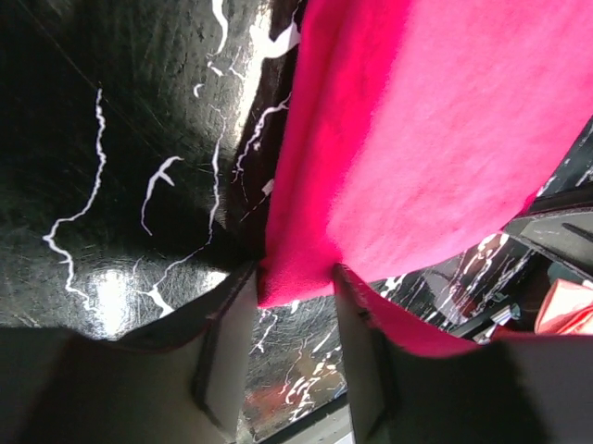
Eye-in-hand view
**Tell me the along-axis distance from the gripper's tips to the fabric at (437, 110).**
4.0cm

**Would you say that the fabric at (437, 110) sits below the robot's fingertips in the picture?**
no

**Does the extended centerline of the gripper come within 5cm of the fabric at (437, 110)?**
no

